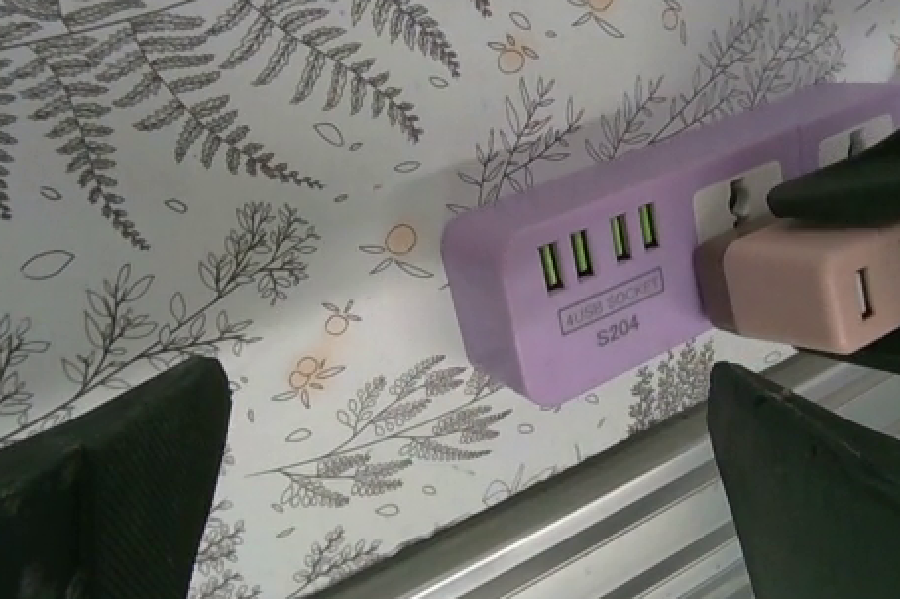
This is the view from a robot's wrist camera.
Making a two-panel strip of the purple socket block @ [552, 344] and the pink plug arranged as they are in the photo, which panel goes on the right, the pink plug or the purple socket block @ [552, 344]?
the pink plug

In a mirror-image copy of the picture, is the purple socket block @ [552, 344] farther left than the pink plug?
no

